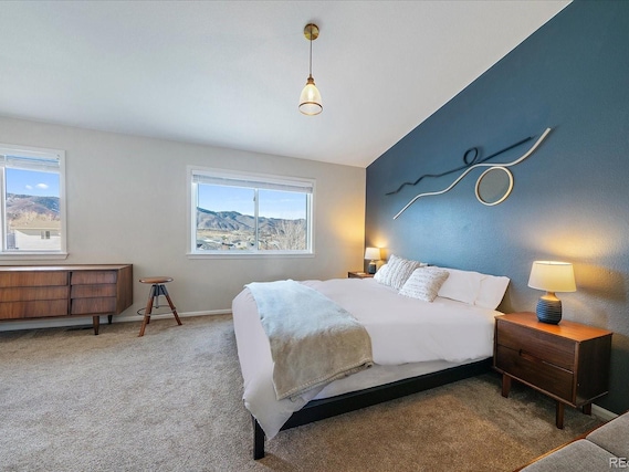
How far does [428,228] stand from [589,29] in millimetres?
2211

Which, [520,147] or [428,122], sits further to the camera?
[428,122]

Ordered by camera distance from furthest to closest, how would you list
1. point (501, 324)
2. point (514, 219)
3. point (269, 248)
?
point (269, 248) → point (514, 219) → point (501, 324)

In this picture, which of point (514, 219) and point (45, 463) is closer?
point (45, 463)

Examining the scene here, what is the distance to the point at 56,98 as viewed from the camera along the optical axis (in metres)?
2.97

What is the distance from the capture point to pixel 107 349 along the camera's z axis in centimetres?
282

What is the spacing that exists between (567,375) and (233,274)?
3886 mm

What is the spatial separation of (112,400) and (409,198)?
12.6 feet

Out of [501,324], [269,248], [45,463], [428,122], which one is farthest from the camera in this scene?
[269,248]

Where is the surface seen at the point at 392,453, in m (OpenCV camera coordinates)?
(0.45, 1.24, 1.45)

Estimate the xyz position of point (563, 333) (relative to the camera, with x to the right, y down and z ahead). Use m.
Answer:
(1.66, 0.65, 1.65)

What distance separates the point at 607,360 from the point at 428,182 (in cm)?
240

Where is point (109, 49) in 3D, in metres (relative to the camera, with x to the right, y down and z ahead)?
(-1.77, -1.63, 2.35)

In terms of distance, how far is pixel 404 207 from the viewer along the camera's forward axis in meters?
3.89

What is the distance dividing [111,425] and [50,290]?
7.25 feet

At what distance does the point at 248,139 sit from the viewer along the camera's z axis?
12.6 feet

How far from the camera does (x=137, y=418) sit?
179 centimetres

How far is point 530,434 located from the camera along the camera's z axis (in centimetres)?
157

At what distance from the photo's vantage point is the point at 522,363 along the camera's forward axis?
1834mm

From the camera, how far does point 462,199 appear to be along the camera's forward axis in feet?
9.52

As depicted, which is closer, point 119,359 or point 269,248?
point 119,359

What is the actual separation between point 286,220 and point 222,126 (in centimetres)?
176

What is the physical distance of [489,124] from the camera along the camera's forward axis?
8.63 feet
